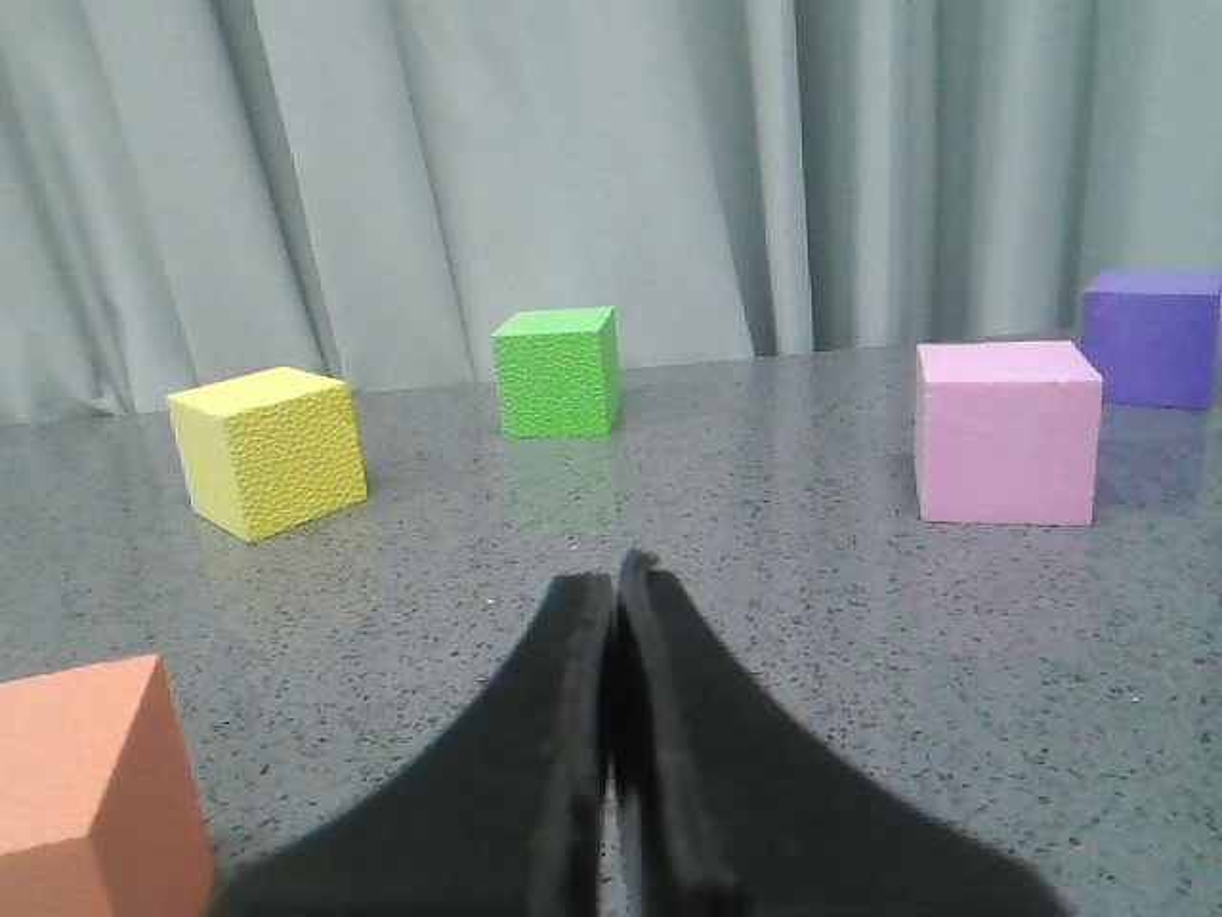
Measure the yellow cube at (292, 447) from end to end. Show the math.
True size ≈ 8.3 cm
Edge pixels: (186, 474), (356, 431)
Size in the image = √((356 - 186)² + (474 - 431)²) = 175 px
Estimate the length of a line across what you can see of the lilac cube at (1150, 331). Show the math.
True size ≈ 7.1 cm
Edge pixels: (1145, 403), (1155, 272)
Size in the image = √((1155 - 1145)² + (403 - 272)²) = 131 px
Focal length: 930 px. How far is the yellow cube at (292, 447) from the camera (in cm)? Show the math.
Distance = focal length × true size / size in the image = 930 × 8.3 / 175 = 44.1 cm
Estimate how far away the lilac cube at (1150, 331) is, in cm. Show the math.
Distance = focal length × true size / size in the image = 930 × 7.1 / 131 = 50.4 cm
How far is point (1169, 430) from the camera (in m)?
0.454
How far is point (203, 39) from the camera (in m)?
0.578
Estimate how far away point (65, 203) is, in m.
0.616
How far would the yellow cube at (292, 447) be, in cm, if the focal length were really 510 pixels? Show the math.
Distance = focal length × true size / size in the image = 510 × 8.3 / 175 = 24.2 cm
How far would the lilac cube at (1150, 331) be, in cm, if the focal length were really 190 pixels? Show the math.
Distance = focal length × true size / size in the image = 190 × 7.1 / 131 = 10.3 cm
